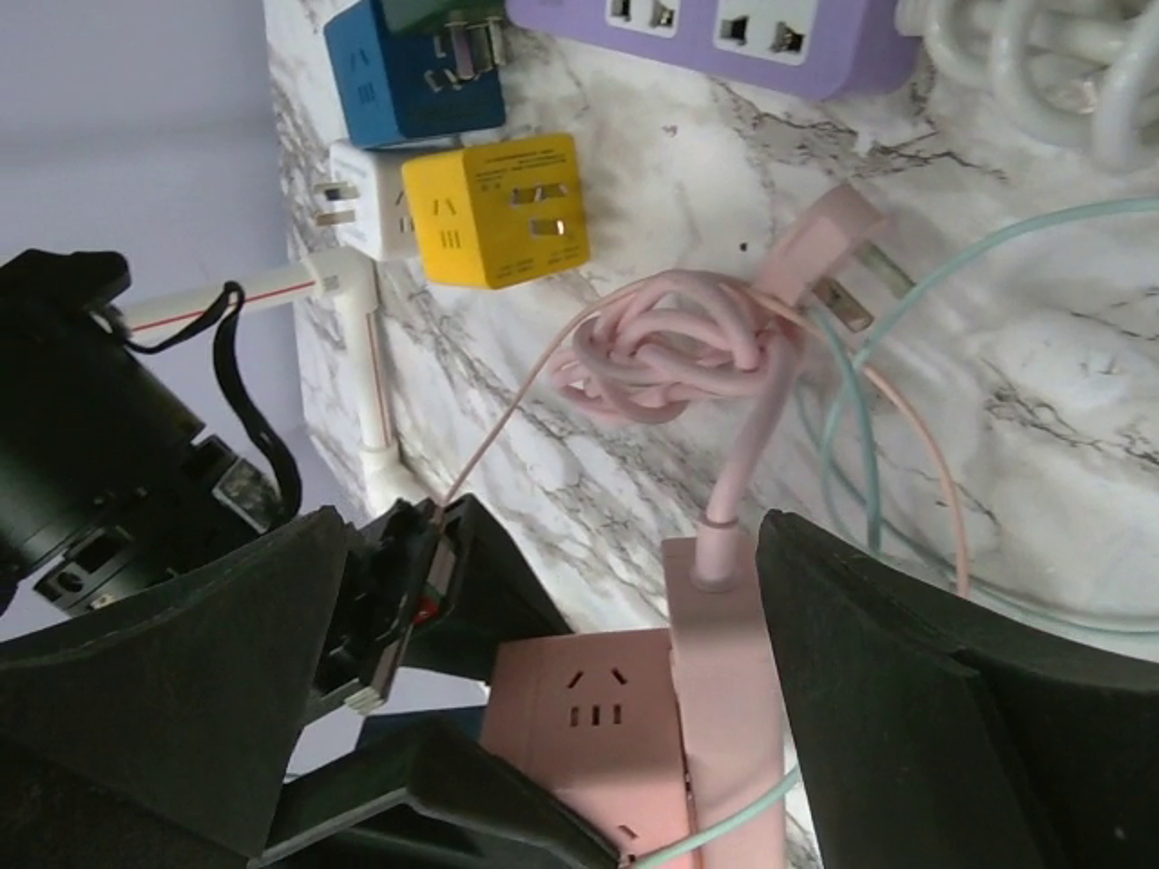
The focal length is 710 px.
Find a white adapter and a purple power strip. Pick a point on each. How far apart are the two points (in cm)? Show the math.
White adapter: pixel (372, 221), depth ≈ 37.9 cm
Purple power strip: pixel (855, 53), depth ≈ 18.3 cm
Difference across the image ≈ 18.5 cm
Depth difference = 37.9 − 18.3 = 19.6 cm
Straight-line distance = √(difference across the image² + depth difference²) = √(18.5² + 19.6²) = 27.0 cm
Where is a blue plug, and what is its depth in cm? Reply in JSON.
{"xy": [401, 89], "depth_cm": 31.8}
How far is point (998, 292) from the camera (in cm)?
20.5
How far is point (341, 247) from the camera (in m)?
0.531
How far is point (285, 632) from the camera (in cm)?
12.1
